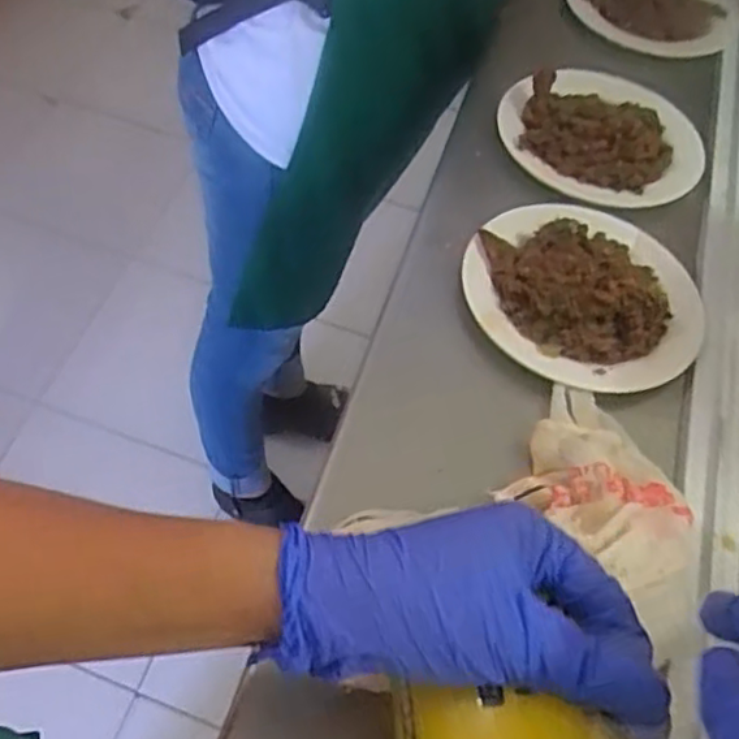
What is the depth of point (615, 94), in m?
0.60
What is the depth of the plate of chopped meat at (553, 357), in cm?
51.2
